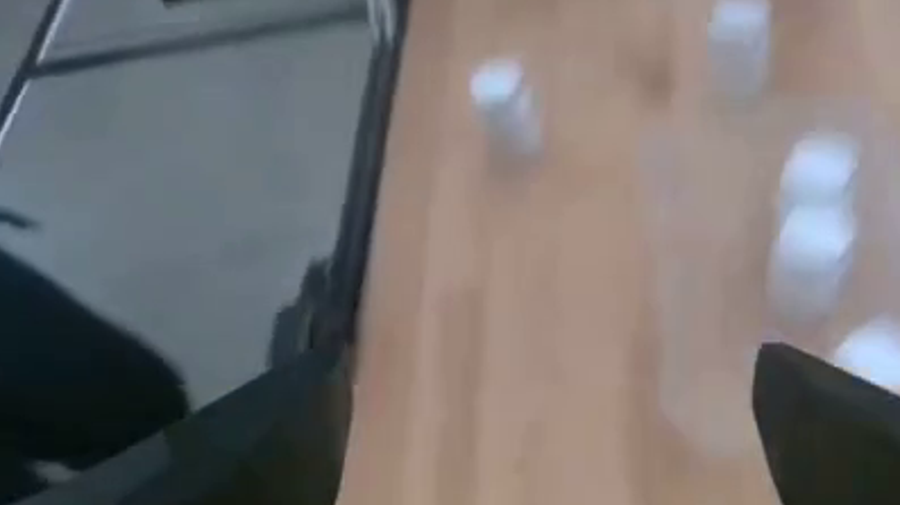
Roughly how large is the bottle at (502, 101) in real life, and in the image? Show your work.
Physical size ≈ 7.7 cm
Edges: (490, 63), (521, 157)
Size in the image = √((521 − 490)² + (157 − 63)²) = 99 px
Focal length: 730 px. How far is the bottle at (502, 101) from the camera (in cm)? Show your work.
Distance from the camera = focal length × physical size / size in the image = 730 × 7.7 / 99 = 56.8 cm
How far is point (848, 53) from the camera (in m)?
0.54
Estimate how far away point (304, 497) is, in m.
0.08
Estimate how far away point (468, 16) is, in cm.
67.0
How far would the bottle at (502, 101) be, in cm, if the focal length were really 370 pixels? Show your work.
Distance from the camera = focal length × physical size / size in the image = 370 × 7.7 / 99 = 28.8 cm
